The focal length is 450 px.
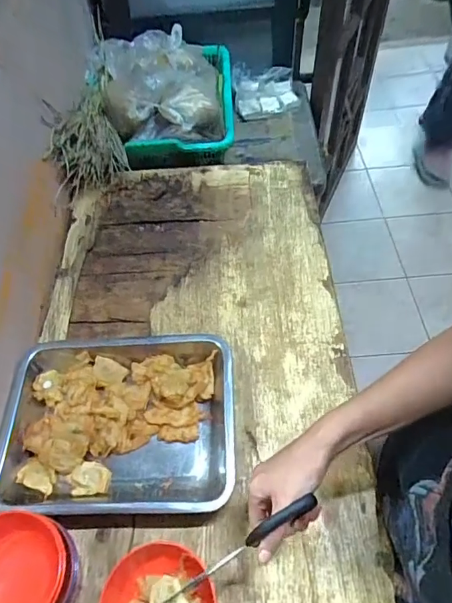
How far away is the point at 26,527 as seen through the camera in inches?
18.30

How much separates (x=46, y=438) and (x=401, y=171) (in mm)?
1766

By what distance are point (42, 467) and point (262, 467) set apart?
276 mm

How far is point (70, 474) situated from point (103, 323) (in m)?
0.222

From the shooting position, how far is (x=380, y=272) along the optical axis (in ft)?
5.150

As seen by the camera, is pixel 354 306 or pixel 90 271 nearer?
pixel 90 271

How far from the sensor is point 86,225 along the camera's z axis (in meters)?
0.793

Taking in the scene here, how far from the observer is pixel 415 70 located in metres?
2.482

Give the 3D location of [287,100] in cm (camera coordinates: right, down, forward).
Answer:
(14.1, -46.3, 105.7)

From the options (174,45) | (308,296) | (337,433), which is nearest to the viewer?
(337,433)

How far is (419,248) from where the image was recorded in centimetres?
165.7

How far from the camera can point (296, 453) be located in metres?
0.415

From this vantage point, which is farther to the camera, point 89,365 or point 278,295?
point 278,295

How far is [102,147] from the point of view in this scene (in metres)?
0.816

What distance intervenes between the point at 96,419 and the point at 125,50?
2.630 feet

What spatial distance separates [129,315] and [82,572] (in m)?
0.336

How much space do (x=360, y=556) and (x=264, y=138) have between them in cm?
82.4

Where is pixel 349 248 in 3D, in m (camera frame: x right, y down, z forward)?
(0.440, -0.188, 1.640)

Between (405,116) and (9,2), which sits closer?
(9,2)

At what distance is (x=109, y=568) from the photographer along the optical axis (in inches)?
19.33

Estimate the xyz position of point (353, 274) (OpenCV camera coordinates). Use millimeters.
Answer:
(434, -93, 1564)

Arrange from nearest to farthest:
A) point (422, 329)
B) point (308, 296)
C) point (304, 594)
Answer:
point (304, 594), point (308, 296), point (422, 329)

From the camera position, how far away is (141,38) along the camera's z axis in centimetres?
95.4
